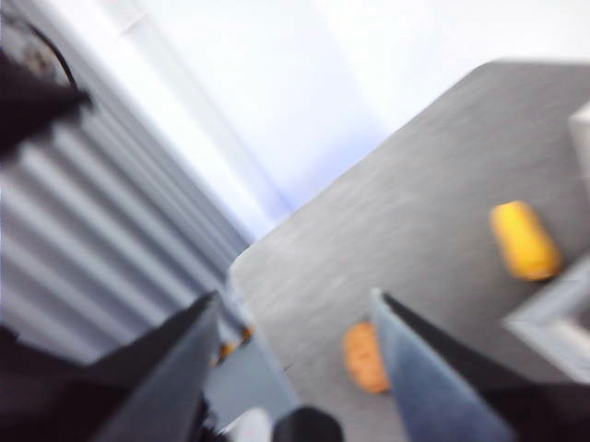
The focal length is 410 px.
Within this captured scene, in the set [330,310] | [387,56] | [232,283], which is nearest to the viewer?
[330,310]

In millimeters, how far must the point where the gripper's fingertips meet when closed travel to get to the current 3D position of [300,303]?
552

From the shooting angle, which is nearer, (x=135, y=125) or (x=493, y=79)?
(x=493, y=79)

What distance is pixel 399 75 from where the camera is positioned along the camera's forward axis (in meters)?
1.11

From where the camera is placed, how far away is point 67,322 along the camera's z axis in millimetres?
1409

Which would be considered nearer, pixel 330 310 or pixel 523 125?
pixel 330 310

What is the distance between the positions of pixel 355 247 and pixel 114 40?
1017mm

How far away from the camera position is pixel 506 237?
52.7 centimetres

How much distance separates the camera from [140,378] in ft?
0.26

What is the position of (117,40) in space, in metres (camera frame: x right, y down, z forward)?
(-0.546, -0.532, 1.235)

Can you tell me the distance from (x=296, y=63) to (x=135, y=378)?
119.8cm

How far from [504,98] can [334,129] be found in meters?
0.57

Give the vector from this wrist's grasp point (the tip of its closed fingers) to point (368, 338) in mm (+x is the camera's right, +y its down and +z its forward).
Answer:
(78, 115, 361)

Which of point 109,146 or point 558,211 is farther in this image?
point 109,146

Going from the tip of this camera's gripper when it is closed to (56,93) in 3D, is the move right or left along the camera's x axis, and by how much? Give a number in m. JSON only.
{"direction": "left", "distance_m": 0.140}

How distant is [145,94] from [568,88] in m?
1.16

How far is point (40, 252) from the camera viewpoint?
51.81 inches

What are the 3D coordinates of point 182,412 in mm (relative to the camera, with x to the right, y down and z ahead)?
(-28, 44, 96)

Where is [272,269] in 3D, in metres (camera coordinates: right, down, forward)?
(-0.056, 0.093, 0.779)

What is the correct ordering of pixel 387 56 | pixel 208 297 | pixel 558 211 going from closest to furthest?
pixel 208 297 → pixel 558 211 → pixel 387 56

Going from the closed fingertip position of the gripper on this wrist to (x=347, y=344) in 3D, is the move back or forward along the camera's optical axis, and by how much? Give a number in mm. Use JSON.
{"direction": "forward", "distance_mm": 376}

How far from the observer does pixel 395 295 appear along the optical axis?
1.929 ft

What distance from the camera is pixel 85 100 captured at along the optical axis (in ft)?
0.83

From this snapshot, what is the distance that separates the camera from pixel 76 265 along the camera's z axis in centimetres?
138.5

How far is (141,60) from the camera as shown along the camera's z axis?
4.147 feet

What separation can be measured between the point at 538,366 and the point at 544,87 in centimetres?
54.2

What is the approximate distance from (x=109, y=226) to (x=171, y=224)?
0.21 meters
